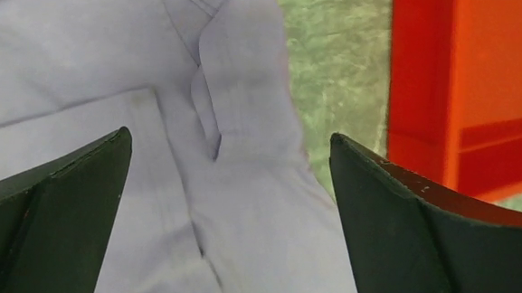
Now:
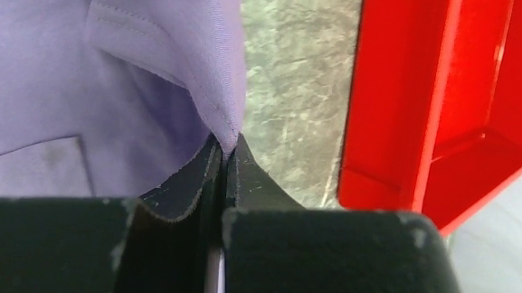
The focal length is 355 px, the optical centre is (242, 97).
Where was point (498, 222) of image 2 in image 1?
out of view
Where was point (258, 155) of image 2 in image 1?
[300, 114]
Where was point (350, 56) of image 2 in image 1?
[386, 31]
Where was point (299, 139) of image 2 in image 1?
[340, 104]
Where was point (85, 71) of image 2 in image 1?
[160, 41]
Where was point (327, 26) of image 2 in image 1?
[357, 4]
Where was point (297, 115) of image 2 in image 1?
[335, 81]
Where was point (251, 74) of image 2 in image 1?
[288, 44]
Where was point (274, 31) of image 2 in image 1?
[306, 9]
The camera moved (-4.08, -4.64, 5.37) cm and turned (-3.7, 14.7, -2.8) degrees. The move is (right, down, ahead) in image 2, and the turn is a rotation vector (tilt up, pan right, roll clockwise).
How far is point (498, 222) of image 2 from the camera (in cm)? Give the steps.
Match in image 1: out of view, so can't triangulate
Depth ≈ 58.1 cm
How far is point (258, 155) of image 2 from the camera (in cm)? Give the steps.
Match in image 1: (300, 114)
Lens distortion: small
Without the rotation = (300, 114) rotated by (3.7, -14.7, 2.8) degrees = (208, 91)
Shift in y = 91 − 155 = -64 px
Pixels from centre = 91 − 97 = -6 px
Depth = (focal length × move down − pixels from centre × move ahead) / shift = (355 × (-4.64) − (-6) × 5.37) / (-64) = (-1647.2 − (-32.22)) / (-64) = -1614.98 / (-64) = 25.2 cm
